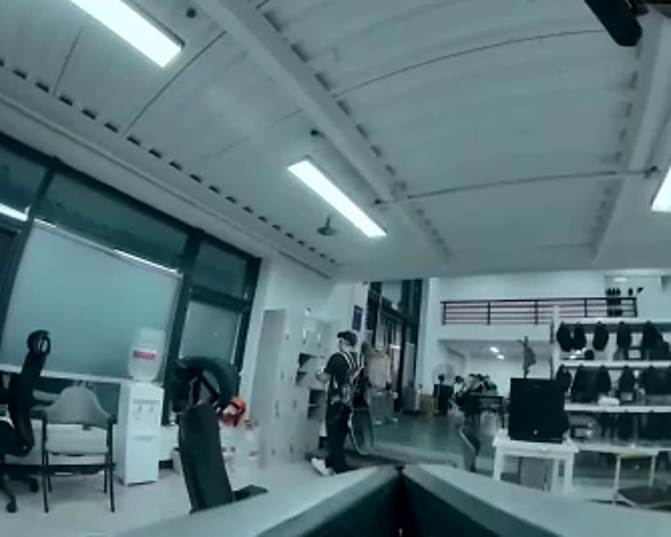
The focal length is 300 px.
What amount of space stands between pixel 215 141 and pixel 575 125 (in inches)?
106.48

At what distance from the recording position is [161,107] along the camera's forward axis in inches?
84.36

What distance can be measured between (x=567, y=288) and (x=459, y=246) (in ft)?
7.066

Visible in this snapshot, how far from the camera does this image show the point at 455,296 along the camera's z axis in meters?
4.698

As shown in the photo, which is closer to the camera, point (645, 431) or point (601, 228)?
point (645, 431)

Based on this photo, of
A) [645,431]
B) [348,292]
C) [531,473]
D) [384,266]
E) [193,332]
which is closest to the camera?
[645,431]

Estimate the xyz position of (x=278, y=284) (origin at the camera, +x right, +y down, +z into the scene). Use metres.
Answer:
(-0.733, 0.199, 3.908)

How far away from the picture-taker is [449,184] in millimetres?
2501

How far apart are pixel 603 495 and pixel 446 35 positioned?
3725 millimetres

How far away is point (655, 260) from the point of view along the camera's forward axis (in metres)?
2.219

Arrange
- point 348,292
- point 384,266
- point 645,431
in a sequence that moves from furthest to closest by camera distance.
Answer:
point 348,292 > point 384,266 > point 645,431

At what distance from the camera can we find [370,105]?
1921 millimetres

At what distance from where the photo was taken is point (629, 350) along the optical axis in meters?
1.878

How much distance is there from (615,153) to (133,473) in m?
4.495

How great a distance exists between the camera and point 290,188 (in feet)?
9.876

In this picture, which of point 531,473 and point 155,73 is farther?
point 531,473

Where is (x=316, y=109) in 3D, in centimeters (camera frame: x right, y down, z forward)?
(-13.6, -96.9, 180.0)

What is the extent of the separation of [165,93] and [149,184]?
100.0 cm

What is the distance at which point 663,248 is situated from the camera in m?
2.178

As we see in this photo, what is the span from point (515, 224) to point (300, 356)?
9.407 ft

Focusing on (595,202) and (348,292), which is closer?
(595,202)

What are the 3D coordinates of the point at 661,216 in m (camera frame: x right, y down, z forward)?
(2.961, -0.619, 1.861)

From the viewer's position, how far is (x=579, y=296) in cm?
374.4
